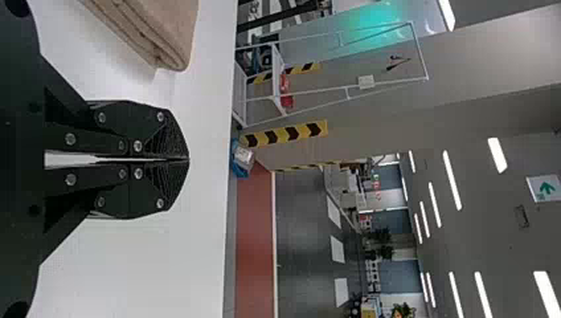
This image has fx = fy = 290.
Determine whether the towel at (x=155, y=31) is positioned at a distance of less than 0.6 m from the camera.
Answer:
Yep.
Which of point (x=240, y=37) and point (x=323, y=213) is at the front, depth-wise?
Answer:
Looks like point (x=240, y=37).
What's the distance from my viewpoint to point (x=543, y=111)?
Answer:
The camera is 2.22 m from point (x=543, y=111).
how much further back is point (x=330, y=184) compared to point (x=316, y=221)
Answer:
Roughly 1.64 m farther from the camera.
